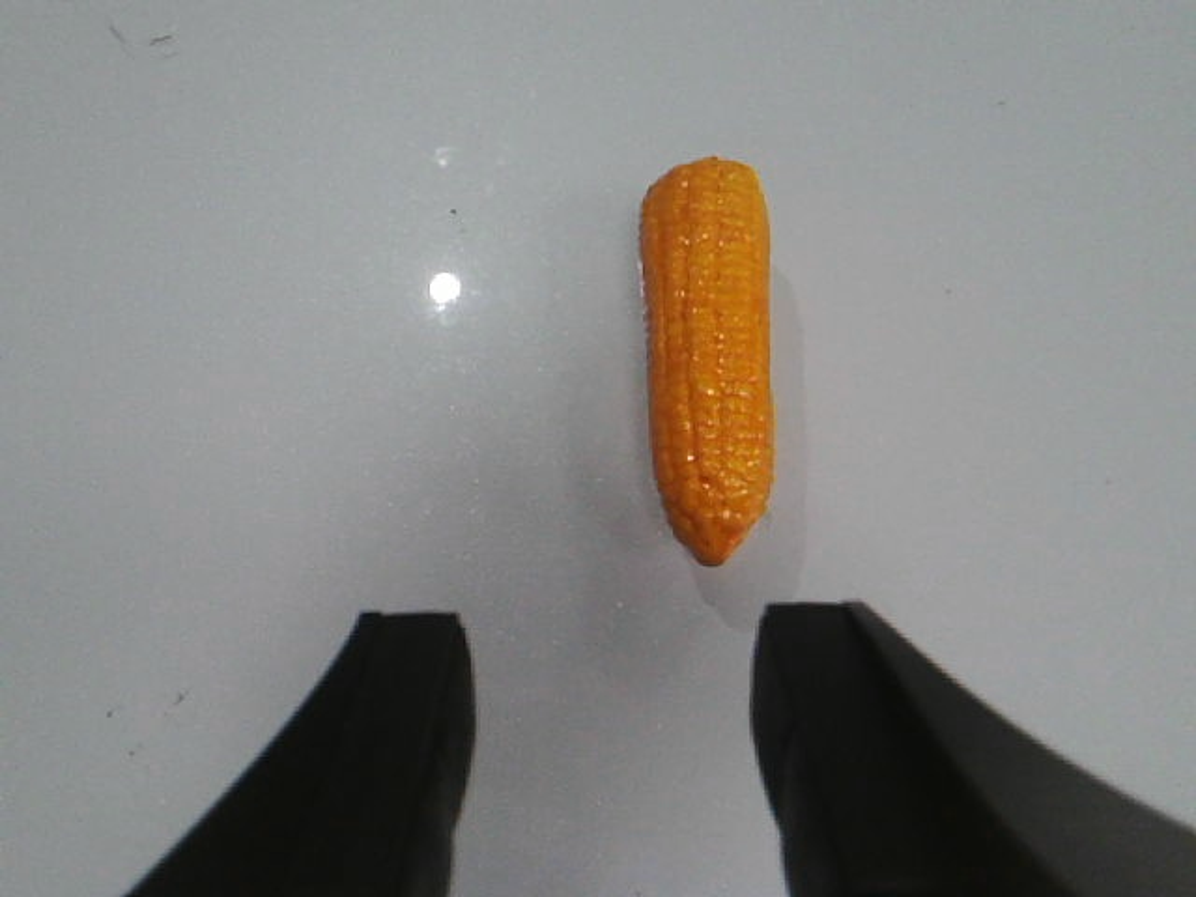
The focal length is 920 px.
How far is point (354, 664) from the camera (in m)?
0.10
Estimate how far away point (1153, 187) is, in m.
0.33
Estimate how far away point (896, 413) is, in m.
0.31
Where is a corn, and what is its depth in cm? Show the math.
Position in the image: (703, 215)
Opposite edges: (703, 159), (712, 565)
Size in the image = √((712 - 703)² + (565 - 159)²) = 406 px
Physical size ≈ 13.2 cm
Distance = focal length · physical size / size in the image = 920 · 13.2 / 406 = 29.9 cm
